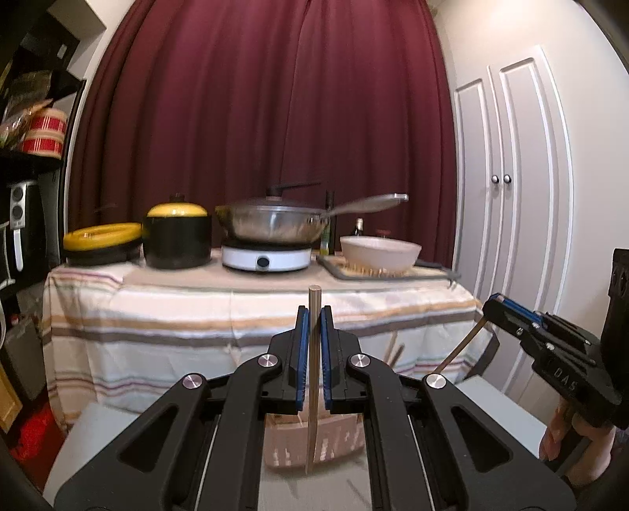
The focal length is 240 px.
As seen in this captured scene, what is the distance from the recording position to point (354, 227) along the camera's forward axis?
3.302 feet

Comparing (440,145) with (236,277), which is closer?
(236,277)

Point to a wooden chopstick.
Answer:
[312,376]

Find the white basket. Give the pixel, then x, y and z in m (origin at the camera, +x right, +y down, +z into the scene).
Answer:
(334, 436), at (0.029, 0.273, 0.289)

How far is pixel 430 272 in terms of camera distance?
69.4 centimetres

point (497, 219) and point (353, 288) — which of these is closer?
point (353, 288)

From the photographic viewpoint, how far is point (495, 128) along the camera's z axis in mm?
747

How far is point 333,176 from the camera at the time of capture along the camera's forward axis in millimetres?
983

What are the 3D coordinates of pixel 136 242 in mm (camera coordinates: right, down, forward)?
(-540, -35, 587)

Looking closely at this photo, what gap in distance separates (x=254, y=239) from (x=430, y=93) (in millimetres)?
1013

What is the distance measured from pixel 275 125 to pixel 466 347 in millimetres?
1046

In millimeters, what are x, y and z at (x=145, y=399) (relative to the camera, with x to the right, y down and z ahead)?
(-431, 368, 419)

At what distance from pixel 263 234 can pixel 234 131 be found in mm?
571

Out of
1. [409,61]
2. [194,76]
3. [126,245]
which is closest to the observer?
[126,245]

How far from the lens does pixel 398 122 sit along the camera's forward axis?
97.3cm

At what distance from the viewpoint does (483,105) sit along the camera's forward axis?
77.9 centimetres

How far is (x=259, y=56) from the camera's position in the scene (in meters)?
0.795

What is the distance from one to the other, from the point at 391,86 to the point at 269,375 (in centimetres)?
126.7

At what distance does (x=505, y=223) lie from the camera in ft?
2.537
